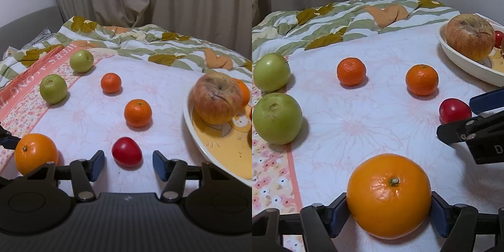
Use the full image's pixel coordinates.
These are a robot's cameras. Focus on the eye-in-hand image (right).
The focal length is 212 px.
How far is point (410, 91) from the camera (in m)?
0.24
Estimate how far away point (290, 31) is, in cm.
82.7
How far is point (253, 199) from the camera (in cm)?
16.8
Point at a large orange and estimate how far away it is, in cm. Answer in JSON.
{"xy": [388, 195], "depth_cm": 11.9}
